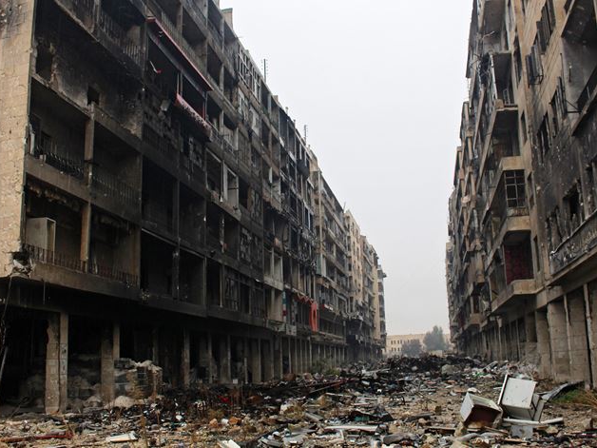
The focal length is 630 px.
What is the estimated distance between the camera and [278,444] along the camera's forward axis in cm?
1064

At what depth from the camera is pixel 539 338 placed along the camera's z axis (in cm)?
2798

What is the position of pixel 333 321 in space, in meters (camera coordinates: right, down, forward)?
(3.64, 10.17, 65.81)

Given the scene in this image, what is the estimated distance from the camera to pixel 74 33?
2012cm

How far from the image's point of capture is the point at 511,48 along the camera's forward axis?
2943cm

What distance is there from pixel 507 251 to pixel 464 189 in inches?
1035

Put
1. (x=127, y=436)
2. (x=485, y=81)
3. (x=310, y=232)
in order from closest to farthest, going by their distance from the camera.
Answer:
1. (x=127, y=436)
2. (x=485, y=81)
3. (x=310, y=232)

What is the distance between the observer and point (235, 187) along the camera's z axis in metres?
36.1

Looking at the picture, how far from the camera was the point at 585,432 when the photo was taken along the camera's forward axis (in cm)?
1050

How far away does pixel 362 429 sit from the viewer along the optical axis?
468 inches

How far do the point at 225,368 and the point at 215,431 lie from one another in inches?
824

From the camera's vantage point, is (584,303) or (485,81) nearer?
(584,303)

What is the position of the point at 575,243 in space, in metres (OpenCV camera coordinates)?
(8.59, 0.59, 19.29)

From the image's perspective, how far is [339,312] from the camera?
228ft

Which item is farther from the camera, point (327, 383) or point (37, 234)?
point (327, 383)

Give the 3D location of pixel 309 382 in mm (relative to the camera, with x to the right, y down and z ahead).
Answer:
(513, 7411, 29324)

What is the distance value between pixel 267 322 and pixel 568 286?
21595mm

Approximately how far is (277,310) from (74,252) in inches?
933

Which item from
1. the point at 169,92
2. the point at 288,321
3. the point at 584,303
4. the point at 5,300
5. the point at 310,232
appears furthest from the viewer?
the point at 310,232

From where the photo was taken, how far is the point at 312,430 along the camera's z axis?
12.6m

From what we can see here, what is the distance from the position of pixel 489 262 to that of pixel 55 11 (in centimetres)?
2897

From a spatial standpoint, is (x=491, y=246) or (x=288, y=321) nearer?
(x=491, y=246)

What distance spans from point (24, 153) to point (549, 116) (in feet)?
58.0
